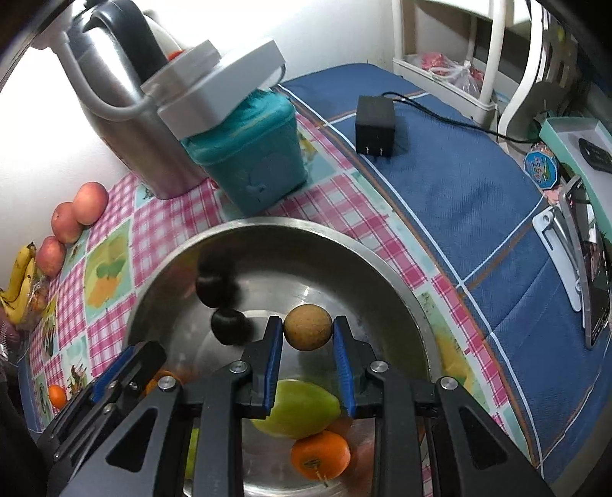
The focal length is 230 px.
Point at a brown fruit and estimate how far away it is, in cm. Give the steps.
Position in the image: (309, 321)
Endpoints: (308, 304), (308, 351)
Span in pixels = 351 - 304 = 47 px
Actual span ≈ 2.4 cm
Depth = focal length * actual span / span in pixels = 230 * 2.4 / 47 = 11.7 cm
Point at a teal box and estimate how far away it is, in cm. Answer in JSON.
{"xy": [251, 154], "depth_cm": 14.6}
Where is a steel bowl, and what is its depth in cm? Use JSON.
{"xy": [290, 263], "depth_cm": 17.0}
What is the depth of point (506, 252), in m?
0.150
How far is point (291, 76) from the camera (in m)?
0.318
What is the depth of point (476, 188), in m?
0.178
